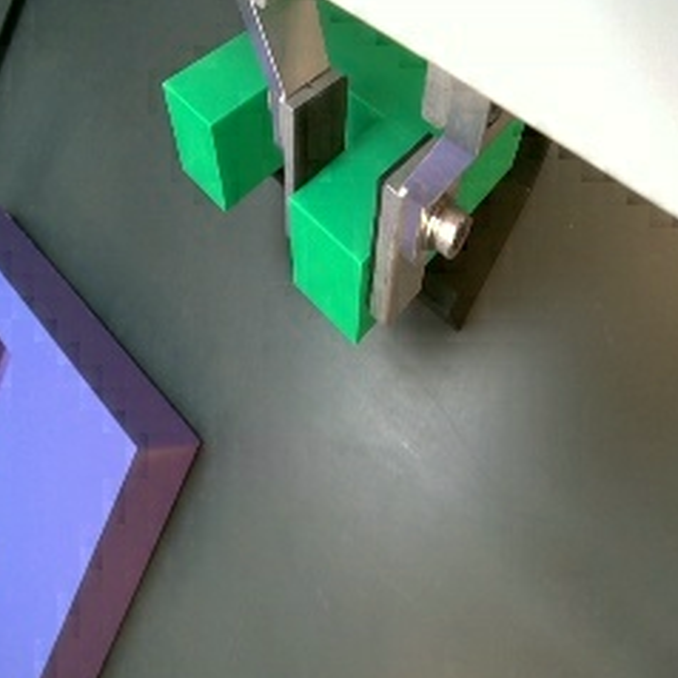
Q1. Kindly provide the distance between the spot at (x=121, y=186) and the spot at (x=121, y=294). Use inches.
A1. 2.2 inches.

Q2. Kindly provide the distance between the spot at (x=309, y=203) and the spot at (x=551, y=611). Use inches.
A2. 6.5 inches.

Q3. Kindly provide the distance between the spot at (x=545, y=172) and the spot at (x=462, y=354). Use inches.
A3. 2.9 inches.

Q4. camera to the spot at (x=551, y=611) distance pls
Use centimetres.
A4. 19.4 centimetres.

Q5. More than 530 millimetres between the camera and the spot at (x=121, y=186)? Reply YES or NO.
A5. NO.

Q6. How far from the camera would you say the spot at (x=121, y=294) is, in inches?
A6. 11.4 inches.

